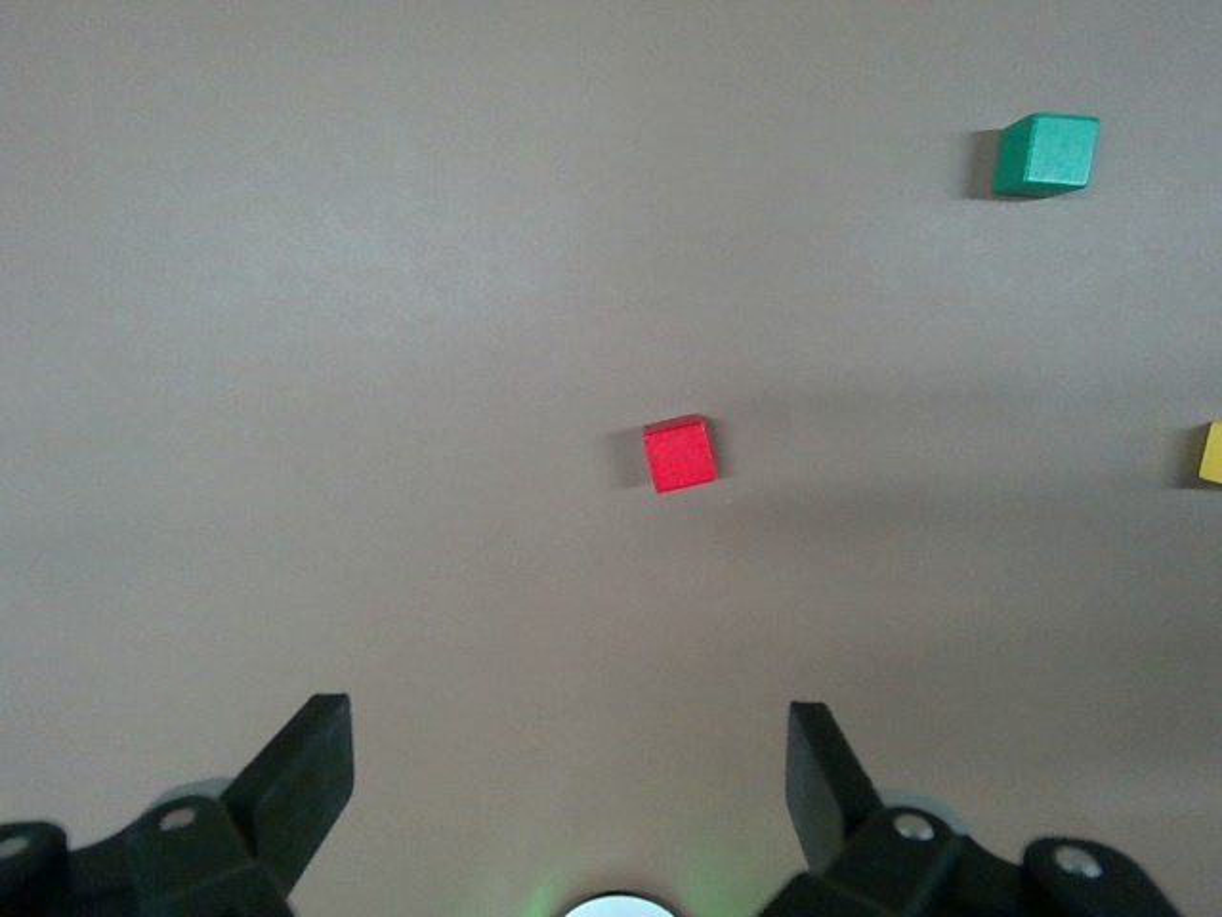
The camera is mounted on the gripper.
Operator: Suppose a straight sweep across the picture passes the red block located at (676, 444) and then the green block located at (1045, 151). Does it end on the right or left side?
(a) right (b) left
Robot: a
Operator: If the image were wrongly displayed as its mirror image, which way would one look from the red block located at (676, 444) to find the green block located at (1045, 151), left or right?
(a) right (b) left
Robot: b
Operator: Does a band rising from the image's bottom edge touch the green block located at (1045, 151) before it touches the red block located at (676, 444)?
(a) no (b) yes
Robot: a
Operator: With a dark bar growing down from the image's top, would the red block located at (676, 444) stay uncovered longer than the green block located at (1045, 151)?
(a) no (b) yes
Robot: b
